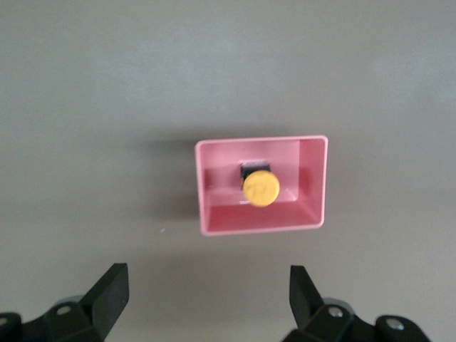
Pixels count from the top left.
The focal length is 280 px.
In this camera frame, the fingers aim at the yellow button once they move up.
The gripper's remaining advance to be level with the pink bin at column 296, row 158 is 215 mm.
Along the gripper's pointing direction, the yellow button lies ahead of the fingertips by 134 mm.
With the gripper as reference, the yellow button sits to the right.
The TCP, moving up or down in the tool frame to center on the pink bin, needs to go 53 mm up.
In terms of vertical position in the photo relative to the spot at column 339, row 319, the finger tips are further up.
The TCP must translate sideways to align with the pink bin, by 103 mm right.
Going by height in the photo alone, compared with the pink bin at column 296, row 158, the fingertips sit lower.
